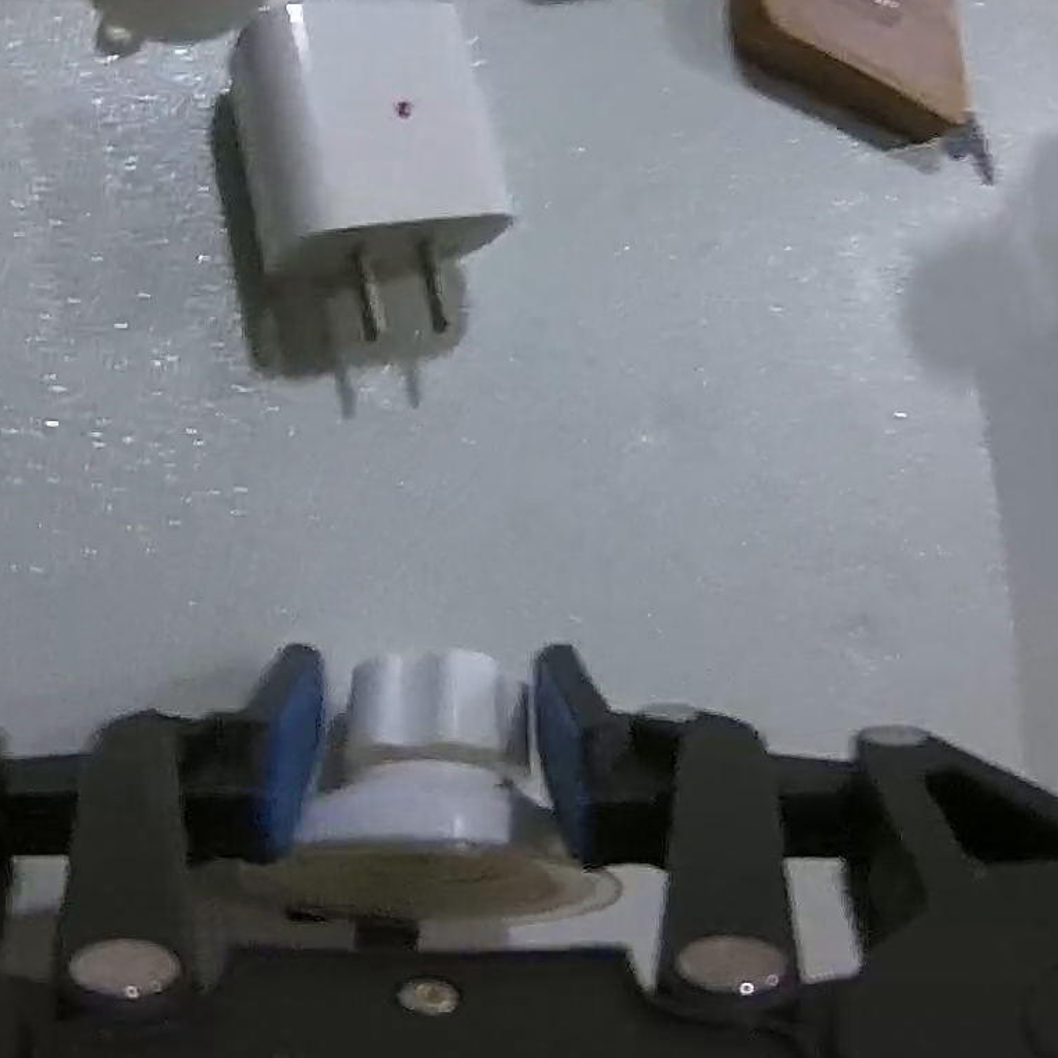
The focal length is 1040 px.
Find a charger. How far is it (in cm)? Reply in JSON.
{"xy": [363, 129], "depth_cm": 16.6}
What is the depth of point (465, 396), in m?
0.194
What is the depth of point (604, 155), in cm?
21.7
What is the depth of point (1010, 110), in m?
0.288
